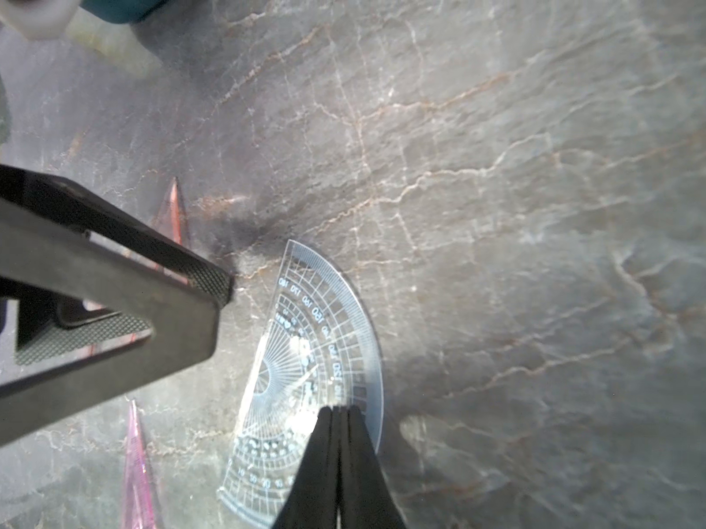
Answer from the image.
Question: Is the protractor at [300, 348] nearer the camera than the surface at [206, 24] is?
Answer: yep

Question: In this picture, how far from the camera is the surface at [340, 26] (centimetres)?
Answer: 11.1 centimetres

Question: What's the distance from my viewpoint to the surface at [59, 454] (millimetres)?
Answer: 188 millimetres

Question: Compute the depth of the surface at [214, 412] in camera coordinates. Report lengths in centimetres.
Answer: 12.9 centimetres

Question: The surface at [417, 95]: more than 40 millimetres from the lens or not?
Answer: yep

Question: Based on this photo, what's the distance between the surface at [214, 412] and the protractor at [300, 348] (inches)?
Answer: 2.2 inches

